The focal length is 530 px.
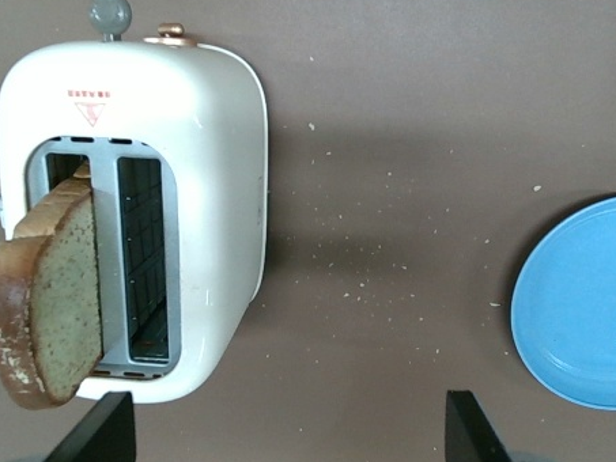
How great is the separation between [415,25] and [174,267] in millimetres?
263

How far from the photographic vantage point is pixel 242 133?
34.6 centimetres

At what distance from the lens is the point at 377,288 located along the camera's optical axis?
476mm

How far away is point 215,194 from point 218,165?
17mm

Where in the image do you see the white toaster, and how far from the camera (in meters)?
(199, 212), 0.299 meters

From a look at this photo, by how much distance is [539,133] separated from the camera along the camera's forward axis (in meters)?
0.421

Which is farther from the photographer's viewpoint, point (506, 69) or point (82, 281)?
point (506, 69)

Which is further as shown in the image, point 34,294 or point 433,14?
point 433,14

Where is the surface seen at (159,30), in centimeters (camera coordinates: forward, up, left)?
(38.7, 14.9, 11.0)

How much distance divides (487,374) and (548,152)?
0.212 m

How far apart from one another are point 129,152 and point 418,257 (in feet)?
0.878

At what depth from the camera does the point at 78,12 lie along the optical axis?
0.426 m

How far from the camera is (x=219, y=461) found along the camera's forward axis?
55.0cm

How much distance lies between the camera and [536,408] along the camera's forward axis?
498 mm

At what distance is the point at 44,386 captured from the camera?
26.4cm

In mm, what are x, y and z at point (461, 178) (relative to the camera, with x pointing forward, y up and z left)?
(438, 44, -130)

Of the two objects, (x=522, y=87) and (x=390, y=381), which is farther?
(x=390, y=381)

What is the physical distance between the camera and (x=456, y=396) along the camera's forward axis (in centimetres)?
14.4
